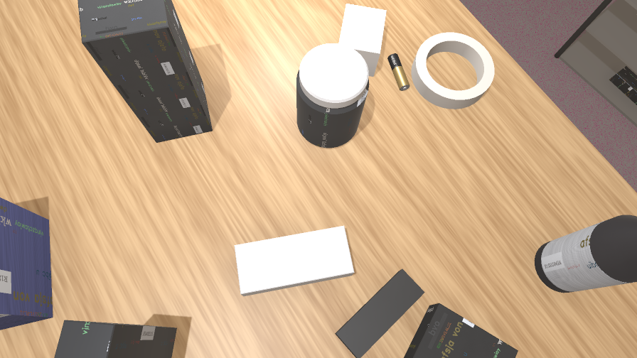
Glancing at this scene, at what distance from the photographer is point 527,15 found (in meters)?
1.532

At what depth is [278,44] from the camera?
1.934 feet

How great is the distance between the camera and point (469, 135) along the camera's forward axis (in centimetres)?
55.5

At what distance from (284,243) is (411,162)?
0.626 ft

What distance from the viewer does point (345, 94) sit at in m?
0.438

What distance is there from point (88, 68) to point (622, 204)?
69.6 cm

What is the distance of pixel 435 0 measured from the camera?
626mm

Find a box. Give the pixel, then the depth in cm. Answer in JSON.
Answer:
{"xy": [293, 261], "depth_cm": 46.3}

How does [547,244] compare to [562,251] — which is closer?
[562,251]

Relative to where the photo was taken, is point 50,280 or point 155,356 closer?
point 155,356

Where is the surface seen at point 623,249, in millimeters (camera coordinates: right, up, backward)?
(263, -61, -374)

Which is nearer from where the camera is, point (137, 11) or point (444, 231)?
point (137, 11)

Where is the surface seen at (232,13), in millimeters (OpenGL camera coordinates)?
(-119, 231, -604)

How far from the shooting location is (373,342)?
1.471ft

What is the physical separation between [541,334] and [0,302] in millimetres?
536

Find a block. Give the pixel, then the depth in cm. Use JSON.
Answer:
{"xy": [379, 314], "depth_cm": 45.8}

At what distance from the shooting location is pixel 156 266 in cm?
48.3

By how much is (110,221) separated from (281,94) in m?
0.256

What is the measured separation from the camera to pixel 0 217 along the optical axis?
0.408 metres
